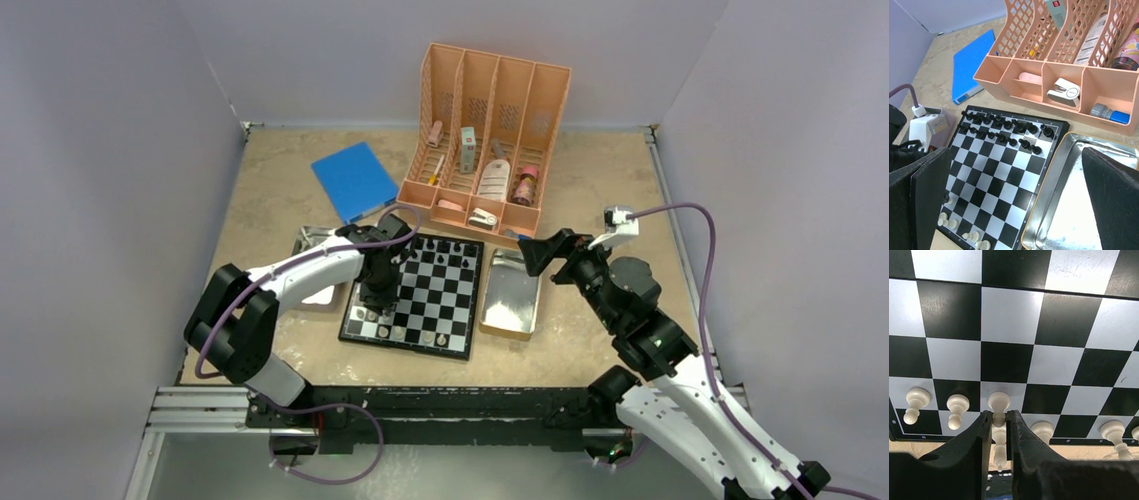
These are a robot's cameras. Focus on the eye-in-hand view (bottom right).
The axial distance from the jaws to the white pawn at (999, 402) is 1cm.
